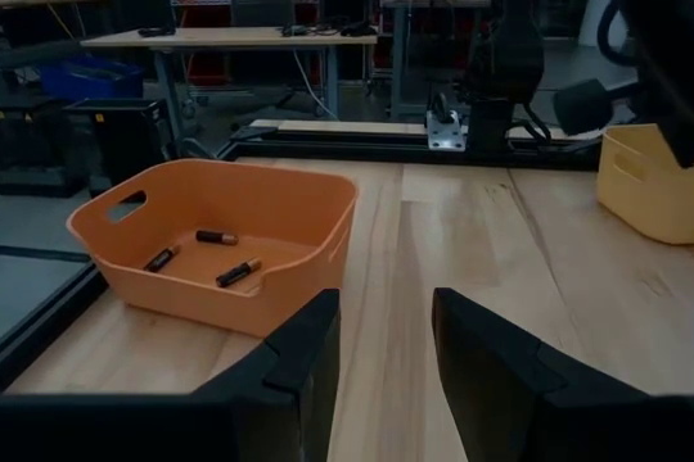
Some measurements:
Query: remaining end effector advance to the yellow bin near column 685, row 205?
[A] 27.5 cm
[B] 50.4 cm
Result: A
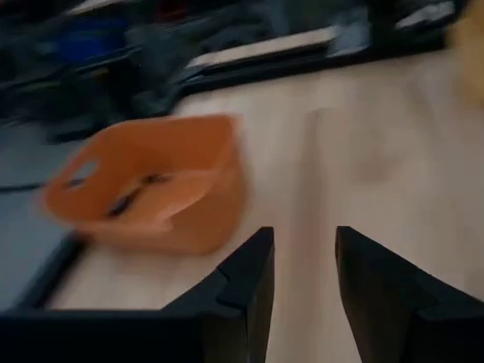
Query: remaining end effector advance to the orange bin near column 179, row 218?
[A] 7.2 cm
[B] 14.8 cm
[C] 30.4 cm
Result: B
